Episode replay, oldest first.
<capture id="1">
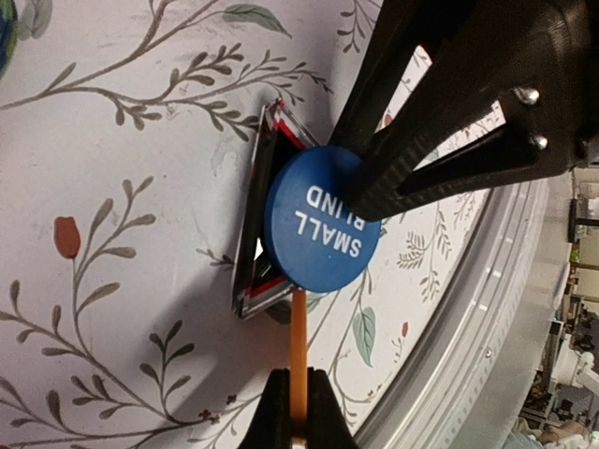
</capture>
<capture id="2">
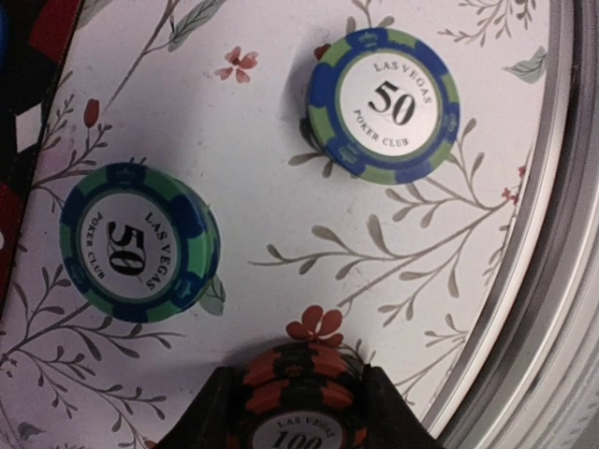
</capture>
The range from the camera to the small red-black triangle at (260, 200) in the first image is 0.097 m.
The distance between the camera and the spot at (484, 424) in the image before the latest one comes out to 0.291 m.
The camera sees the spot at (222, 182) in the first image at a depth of 0.094 m.
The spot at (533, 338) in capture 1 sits 0.399 m from the camera.
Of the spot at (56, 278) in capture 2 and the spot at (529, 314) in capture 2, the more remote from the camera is the spot at (529, 314) in capture 2.
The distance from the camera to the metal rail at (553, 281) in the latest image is 0.108 m.
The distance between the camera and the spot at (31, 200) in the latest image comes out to 0.078 m.
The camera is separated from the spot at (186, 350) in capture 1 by 0.090 m.
